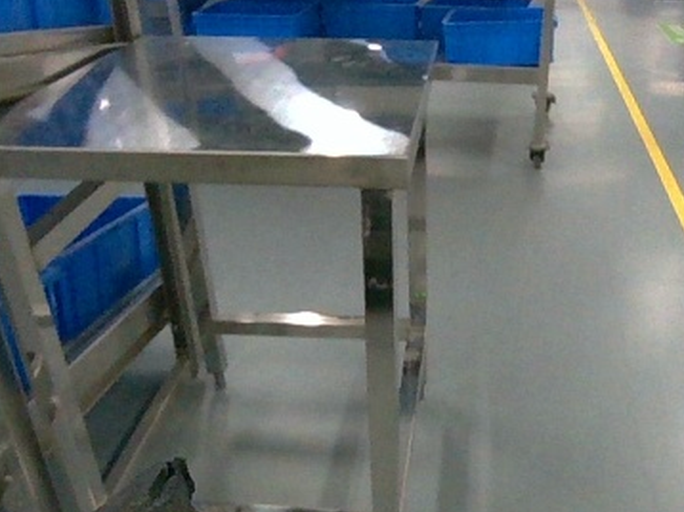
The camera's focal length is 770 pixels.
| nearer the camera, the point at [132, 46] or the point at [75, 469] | The point at [75, 469]. |
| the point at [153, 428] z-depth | 159 cm. |
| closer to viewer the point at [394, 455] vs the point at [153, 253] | The point at [394, 455]. |
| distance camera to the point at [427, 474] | 150 cm. |
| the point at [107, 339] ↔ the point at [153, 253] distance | 35 cm. |
